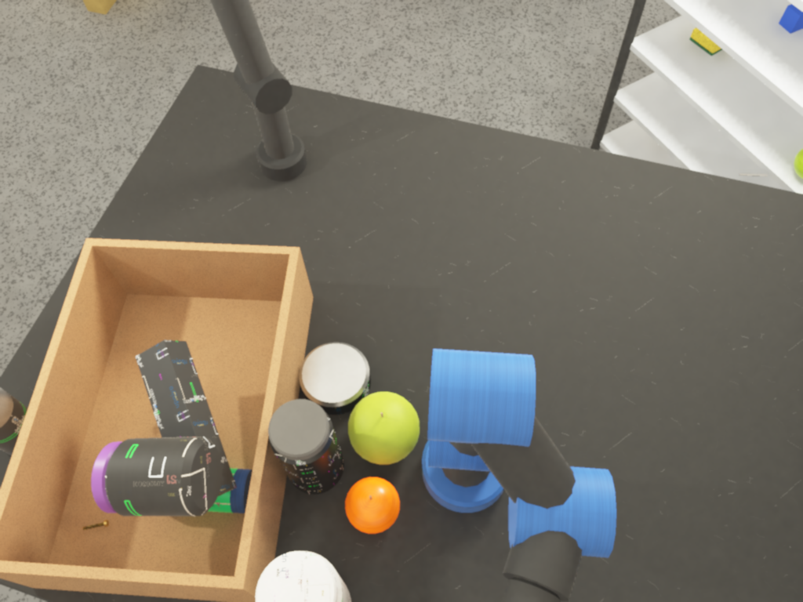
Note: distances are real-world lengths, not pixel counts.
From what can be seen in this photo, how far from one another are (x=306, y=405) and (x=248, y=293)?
10.20 inches

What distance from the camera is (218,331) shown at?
0.929 m

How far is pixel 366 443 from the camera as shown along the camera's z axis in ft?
2.584

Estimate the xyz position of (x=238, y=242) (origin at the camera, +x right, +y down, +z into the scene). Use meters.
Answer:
(-0.227, -0.082, 1.000)

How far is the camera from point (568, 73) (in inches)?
78.34

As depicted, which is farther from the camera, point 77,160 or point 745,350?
point 77,160

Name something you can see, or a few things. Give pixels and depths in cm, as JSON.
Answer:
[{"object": "jar", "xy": [307, 446], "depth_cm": 70.7}, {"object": "box", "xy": [180, 398], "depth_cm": 75.9}]

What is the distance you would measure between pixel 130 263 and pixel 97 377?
0.481 ft

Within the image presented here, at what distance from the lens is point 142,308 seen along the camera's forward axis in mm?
949

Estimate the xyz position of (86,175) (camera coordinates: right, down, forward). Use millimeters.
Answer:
(-816, -324, 1856)

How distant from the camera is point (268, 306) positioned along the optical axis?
94.5 centimetres

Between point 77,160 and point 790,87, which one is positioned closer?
point 790,87

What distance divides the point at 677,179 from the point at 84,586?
913 millimetres

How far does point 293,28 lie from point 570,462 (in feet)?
5.557

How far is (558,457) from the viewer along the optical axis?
60.7 centimetres

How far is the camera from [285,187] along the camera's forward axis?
1.045 m

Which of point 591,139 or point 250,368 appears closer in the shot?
point 250,368

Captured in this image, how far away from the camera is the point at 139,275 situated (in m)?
0.914
